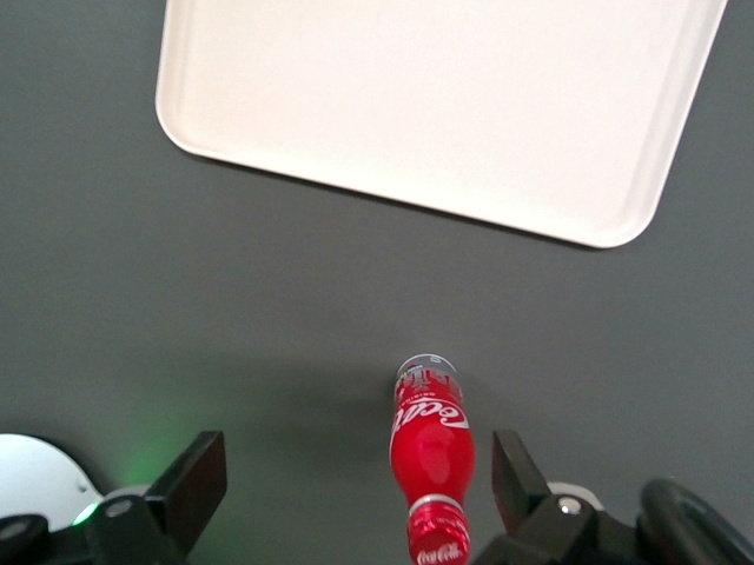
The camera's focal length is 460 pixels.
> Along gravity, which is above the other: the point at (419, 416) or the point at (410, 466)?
The point at (410, 466).
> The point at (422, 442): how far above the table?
Approx. 0.118 meters.
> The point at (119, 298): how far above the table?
Approx. 0.000 meters.
